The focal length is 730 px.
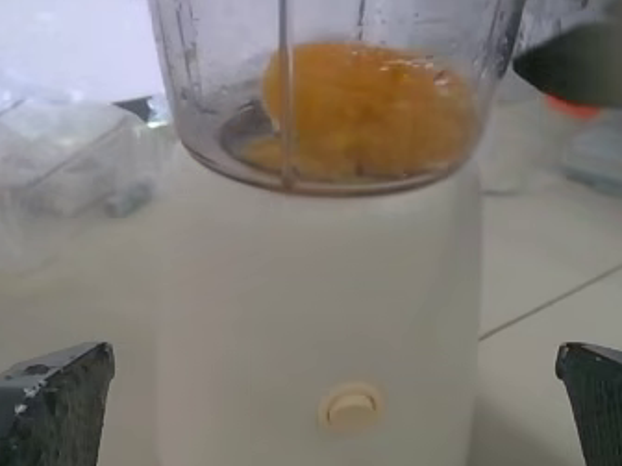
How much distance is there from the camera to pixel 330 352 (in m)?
0.259

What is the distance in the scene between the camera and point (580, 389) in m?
0.099

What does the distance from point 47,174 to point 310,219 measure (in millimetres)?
329

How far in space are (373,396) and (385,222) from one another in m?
0.068

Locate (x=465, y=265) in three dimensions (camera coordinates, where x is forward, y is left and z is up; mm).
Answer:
(267, -55, -12)

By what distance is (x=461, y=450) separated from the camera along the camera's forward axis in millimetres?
301

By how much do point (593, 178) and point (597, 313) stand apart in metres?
0.191

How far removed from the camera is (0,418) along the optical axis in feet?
0.223

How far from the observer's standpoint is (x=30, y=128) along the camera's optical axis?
0.524 metres

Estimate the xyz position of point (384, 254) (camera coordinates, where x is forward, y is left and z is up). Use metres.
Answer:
(0.249, -0.024, -0.008)

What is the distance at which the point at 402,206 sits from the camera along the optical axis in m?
0.243

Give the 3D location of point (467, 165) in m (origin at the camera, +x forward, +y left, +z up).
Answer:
(0.253, -0.052, 0.022)

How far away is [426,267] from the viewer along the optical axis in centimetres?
25.6

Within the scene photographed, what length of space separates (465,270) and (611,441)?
0.592 ft

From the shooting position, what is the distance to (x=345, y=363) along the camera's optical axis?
26.2 cm

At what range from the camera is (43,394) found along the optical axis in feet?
0.244
